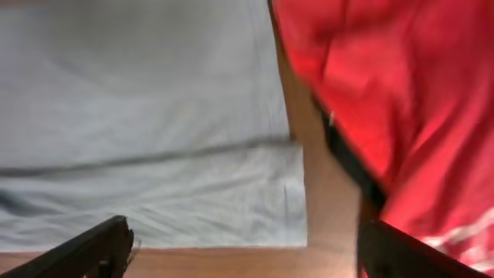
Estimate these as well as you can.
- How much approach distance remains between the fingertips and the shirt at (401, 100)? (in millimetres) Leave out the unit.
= 152
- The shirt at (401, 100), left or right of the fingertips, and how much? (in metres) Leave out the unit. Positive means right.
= 0.144
